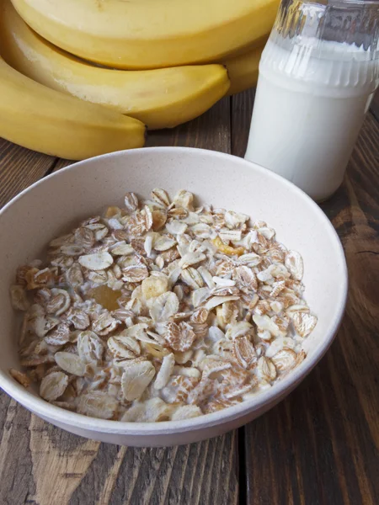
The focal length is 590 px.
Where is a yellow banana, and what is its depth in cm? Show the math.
Position in the image: (243, 70)
Edge pixels: (230, 94), (258, 47)
Size in pixels = √((258 − 230)² + (94 − 47)²) = 55 px
True size ≈ 3.3 cm
Depth = focal length × true size / size in pixels = 590 × 3.3 / 55 = 35.4 cm
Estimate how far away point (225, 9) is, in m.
0.320
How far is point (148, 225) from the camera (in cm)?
27.9
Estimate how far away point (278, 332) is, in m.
0.246
